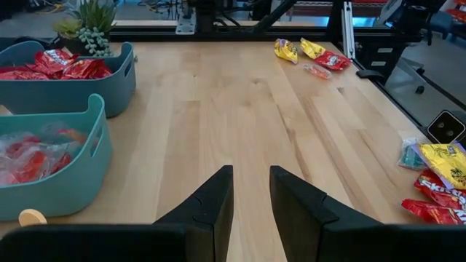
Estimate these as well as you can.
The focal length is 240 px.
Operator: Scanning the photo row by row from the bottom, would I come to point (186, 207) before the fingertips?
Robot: Yes.
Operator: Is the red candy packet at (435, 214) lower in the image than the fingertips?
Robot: Yes.
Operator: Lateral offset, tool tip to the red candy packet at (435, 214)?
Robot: 7.9in to the right.
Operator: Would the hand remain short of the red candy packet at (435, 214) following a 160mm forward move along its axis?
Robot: no
